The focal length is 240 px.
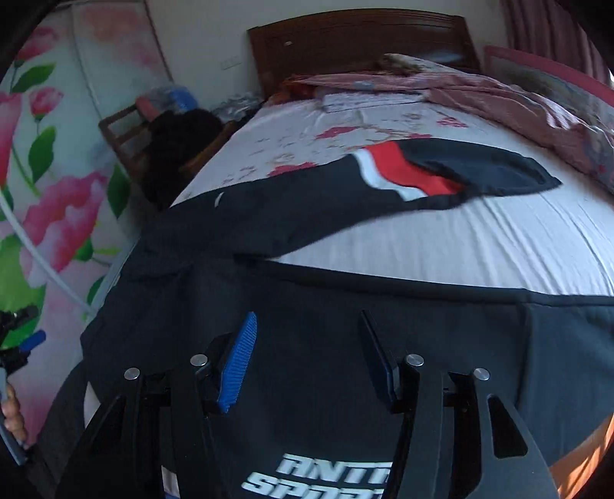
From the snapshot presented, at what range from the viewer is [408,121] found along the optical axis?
1.853 feet

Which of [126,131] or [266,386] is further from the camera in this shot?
[126,131]

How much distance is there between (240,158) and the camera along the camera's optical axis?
58.6cm

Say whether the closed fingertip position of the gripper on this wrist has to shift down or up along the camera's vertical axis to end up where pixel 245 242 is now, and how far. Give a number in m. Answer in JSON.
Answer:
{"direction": "up", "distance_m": 0.057}

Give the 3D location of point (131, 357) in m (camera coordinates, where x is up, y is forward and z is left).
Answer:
(-0.114, 0.199, 0.200)

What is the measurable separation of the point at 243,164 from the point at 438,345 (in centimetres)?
55.7

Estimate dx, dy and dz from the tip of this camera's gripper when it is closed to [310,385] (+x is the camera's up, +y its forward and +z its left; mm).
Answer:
(-64, 41, -2)

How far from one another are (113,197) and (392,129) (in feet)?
4.742

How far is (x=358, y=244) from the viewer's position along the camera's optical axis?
0.274m

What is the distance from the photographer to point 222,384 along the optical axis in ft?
0.219

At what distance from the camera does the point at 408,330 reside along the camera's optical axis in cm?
18.4

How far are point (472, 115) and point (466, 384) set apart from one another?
887 mm

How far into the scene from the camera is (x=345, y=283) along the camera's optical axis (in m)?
0.234

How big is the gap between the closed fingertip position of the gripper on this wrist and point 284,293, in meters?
0.117

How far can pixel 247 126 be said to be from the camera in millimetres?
898

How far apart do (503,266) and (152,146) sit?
1253 mm

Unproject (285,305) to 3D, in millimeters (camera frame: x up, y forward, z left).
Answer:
(-47, 233, 21)

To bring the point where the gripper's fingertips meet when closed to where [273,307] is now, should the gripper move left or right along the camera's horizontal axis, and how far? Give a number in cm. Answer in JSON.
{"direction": "left", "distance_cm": 3.4}

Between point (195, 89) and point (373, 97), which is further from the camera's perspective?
point (195, 89)

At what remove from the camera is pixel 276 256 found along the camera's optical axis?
0.945 ft

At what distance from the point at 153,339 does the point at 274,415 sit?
0.160 metres

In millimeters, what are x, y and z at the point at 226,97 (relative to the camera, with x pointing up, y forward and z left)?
(1298, 1521, 647)

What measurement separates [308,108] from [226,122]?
66.1 cm

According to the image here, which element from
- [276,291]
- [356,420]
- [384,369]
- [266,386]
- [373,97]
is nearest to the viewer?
[384,369]

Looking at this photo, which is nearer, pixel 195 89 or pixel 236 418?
pixel 236 418

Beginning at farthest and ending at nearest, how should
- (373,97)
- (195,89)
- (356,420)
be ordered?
1. (195,89)
2. (373,97)
3. (356,420)

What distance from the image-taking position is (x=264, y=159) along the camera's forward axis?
21.10 inches
